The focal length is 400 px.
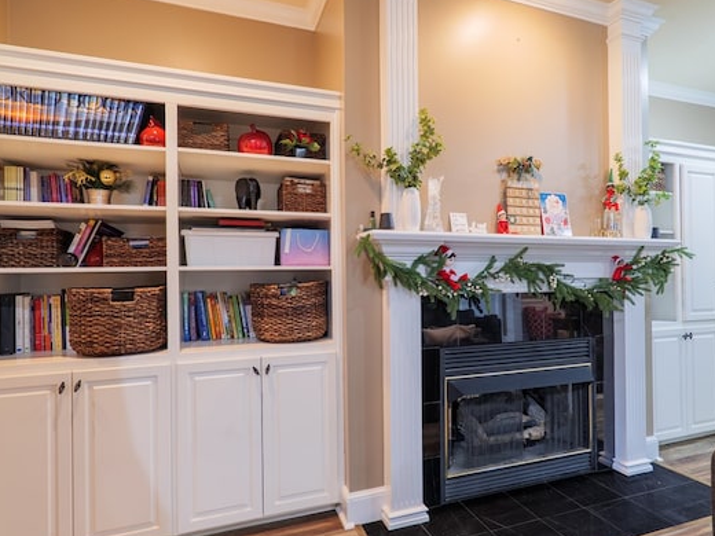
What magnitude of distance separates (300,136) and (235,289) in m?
0.93

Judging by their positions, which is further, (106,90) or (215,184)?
(215,184)

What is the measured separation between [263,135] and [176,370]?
125 centimetres

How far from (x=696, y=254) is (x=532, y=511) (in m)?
2.29

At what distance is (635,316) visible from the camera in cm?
244

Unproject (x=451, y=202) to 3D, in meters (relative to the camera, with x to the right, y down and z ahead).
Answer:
(0.52, -0.36, 2.20)

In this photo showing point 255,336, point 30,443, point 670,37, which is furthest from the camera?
point 670,37

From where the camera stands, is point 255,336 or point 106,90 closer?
point 106,90

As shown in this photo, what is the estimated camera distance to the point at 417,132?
209 cm

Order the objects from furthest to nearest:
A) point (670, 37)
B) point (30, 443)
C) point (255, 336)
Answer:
point (670, 37)
point (255, 336)
point (30, 443)

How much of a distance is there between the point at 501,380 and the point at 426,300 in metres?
0.63

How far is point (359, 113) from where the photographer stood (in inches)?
80.9

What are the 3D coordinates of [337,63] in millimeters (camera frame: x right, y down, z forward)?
(-102, -1070, 2134)

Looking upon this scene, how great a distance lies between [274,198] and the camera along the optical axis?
7.91ft

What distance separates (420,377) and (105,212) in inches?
66.9

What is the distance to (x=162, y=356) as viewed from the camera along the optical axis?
6.12 feet

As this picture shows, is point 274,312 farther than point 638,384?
No

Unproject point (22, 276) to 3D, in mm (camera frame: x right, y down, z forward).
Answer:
(-1675, 46, 2068)

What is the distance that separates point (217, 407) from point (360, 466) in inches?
30.2

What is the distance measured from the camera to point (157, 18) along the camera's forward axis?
7.63ft

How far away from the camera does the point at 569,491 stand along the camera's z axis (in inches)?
88.3

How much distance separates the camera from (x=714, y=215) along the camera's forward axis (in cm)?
300

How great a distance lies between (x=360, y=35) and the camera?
81.0 inches
